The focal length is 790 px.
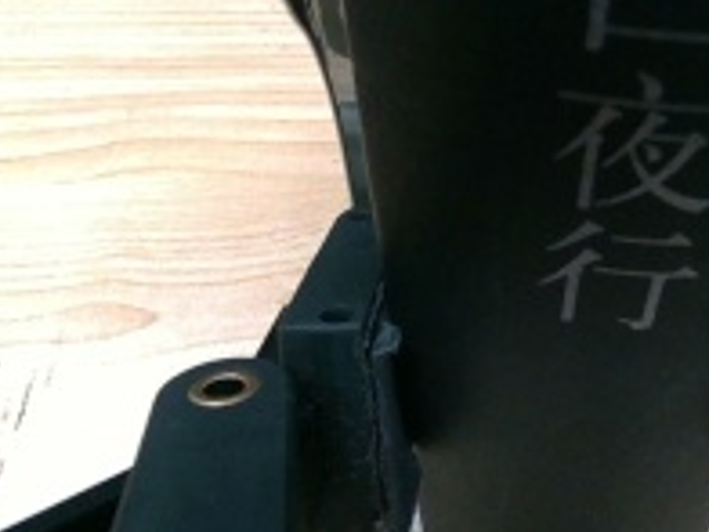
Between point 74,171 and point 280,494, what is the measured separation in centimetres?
18.7

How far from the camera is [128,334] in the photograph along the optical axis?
19.3 cm

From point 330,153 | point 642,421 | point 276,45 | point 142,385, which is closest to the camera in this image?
point 642,421

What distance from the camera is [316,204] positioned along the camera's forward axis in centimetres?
21.6

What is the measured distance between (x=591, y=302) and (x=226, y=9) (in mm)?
242

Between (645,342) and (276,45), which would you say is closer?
(645,342)

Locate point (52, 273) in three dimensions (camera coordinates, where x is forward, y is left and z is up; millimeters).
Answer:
(208, 71, -2)

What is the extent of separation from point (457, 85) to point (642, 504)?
5.3 centimetres

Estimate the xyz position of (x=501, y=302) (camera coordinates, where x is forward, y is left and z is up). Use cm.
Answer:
(6.6, -1.3, -0.3)

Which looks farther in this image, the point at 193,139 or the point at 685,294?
the point at 193,139

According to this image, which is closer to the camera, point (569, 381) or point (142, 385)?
point (569, 381)

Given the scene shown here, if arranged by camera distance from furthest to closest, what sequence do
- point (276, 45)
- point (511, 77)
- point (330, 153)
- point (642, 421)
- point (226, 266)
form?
point (276, 45) → point (330, 153) → point (226, 266) → point (642, 421) → point (511, 77)

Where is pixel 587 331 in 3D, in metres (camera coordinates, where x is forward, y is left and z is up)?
(0.065, -0.020, -0.006)

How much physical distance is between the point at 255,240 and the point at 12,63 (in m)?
0.111

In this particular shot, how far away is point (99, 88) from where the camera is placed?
255 mm

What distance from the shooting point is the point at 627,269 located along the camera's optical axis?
5.9 cm

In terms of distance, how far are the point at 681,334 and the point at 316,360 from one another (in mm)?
35

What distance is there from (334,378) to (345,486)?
0.49 inches

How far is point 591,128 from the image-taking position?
0.051 meters

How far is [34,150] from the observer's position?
9.39 inches

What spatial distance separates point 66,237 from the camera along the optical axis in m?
0.215

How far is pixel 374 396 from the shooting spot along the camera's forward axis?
80mm

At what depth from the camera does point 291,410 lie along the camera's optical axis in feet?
0.241
